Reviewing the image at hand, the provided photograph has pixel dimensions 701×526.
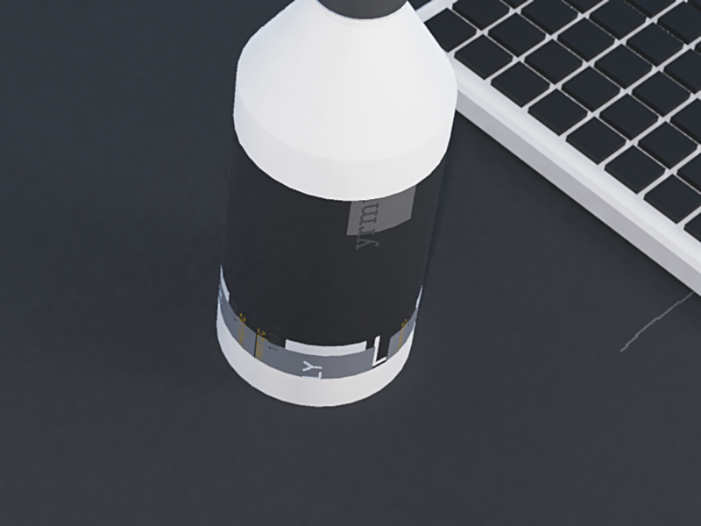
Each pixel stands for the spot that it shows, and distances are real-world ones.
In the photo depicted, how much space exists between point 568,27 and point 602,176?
7.5 cm

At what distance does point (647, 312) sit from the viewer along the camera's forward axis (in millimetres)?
803

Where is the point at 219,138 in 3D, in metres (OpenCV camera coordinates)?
(-0.049, -0.046, 0.838)

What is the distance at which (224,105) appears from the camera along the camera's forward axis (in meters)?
0.85

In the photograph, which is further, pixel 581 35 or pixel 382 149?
pixel 581 35

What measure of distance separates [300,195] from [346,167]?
0.067ft

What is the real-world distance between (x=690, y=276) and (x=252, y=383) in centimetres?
16.4

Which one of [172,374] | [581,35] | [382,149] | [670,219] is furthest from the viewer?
[581,35]

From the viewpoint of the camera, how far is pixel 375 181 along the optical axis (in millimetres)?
679

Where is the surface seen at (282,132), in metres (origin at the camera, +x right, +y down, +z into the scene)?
(-0.020, -0.039, 0.673)

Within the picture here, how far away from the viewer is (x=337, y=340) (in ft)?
2.41

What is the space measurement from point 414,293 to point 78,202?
0.14 meters

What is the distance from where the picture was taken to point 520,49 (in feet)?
2.82

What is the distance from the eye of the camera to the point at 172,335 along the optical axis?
776 mm

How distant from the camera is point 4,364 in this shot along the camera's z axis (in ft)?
2.50

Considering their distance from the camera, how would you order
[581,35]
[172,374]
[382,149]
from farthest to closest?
[581,35], [172,374], [382,149]

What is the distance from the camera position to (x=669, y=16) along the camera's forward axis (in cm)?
88.1

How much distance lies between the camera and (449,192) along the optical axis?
83.2 cm

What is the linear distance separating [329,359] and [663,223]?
5.75 inches

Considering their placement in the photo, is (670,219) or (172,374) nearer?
(172,374)

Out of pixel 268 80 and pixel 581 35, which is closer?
pixel 268 80

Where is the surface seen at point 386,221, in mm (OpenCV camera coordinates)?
(11, -13, 696)

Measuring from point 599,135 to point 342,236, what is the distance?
17.2 cm
